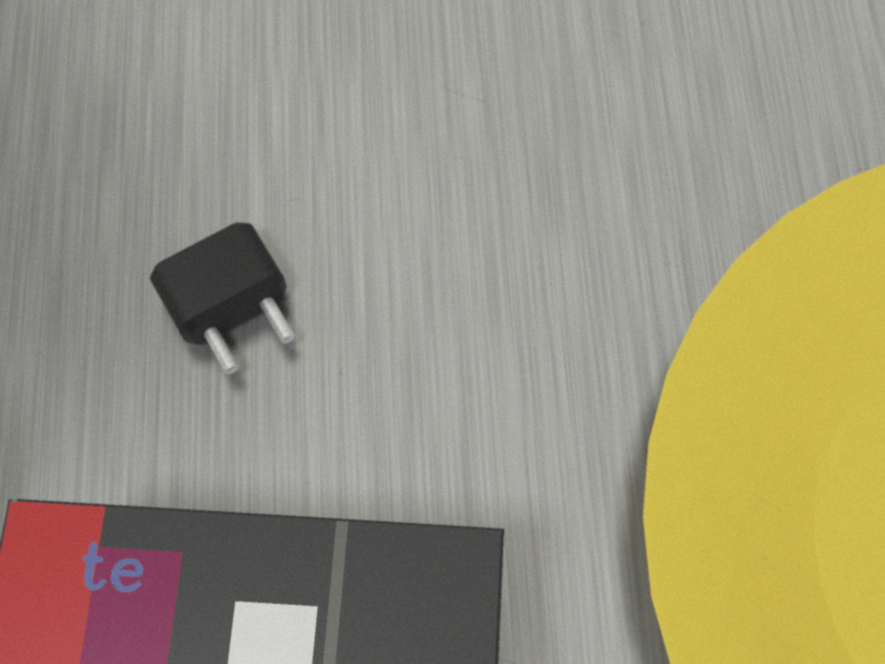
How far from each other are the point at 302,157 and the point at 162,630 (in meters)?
0.177

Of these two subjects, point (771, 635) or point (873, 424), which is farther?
point (873, 424)

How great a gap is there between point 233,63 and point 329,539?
0.196 m

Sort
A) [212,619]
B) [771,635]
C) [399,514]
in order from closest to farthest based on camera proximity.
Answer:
1. [212,619]
2. [771,635]
3. [399,514]

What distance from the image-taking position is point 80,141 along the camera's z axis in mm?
406

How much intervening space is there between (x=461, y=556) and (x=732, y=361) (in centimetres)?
11.7

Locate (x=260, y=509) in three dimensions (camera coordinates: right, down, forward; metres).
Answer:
(-0.053, 0.052, 0.361)

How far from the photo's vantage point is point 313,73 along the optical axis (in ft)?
1.363

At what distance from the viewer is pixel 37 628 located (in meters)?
0.279

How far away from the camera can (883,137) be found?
0.406m

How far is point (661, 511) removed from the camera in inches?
13.31

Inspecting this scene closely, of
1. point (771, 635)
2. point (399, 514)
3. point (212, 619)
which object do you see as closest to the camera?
point (212, 619)

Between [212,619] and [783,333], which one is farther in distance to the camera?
[783,333]

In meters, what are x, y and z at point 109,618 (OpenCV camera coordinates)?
(-0.076, 0.065, 0.280)

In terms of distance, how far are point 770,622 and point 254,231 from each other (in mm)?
188

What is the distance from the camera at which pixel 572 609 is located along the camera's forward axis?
0.351m

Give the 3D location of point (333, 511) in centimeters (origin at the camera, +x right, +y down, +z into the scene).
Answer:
(-3.2, 5.2, 36.1)

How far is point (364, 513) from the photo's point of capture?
361 mm

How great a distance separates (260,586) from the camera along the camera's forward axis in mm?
283

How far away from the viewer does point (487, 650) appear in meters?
0.277

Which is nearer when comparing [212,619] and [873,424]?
[212,619]

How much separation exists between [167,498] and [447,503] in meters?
0.082

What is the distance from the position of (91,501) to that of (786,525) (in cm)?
20.2
